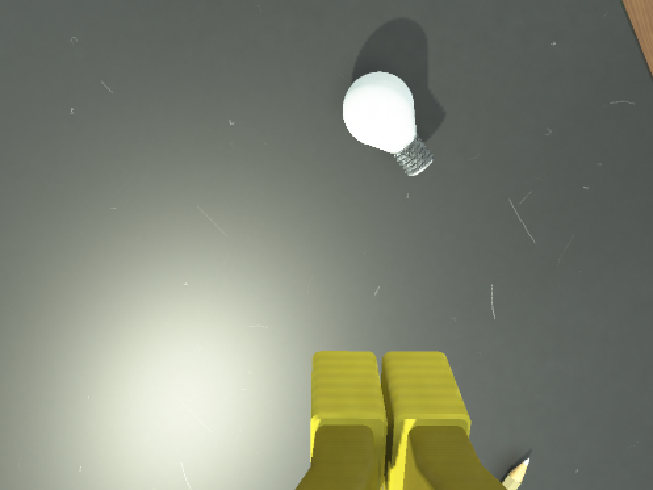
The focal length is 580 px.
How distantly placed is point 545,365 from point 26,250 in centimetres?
27.6

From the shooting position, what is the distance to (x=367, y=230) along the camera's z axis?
28.5 cm

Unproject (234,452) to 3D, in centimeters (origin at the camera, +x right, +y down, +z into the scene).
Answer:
(-5.3, 12.0, 32.8)

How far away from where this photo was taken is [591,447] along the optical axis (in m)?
0.34

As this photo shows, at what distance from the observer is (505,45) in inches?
10.19

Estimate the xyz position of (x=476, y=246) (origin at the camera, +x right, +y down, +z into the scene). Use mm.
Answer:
(74, 1, 290)

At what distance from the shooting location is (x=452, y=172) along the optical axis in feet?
0.91

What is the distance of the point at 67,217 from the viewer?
0.908 feet

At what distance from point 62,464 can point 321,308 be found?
7.09 inches

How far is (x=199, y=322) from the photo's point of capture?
0.30 metres

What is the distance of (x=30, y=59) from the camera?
9.95 inches

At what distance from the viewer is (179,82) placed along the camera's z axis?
0.26 m
